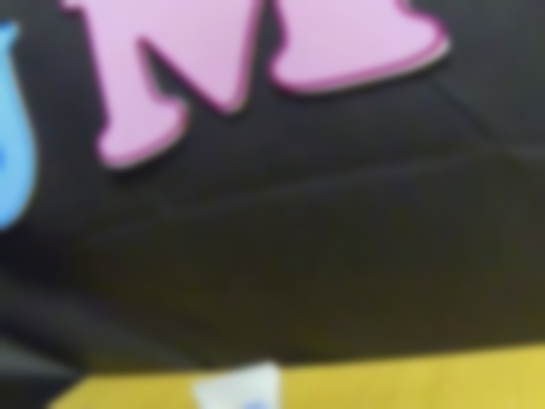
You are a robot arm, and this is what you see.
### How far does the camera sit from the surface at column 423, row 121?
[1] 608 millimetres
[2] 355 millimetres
2

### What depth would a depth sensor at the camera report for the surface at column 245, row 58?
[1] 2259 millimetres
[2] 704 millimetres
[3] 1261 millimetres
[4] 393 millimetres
4

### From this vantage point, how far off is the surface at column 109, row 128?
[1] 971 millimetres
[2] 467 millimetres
2

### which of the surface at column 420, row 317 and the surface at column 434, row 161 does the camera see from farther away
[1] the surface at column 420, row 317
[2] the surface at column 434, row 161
1

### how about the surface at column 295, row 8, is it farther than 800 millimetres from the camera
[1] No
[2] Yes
1

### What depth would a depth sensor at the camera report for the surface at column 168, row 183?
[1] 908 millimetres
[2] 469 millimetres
2

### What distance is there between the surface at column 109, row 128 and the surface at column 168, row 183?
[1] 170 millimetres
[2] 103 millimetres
2

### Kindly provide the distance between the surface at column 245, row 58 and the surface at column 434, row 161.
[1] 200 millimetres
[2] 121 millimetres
1

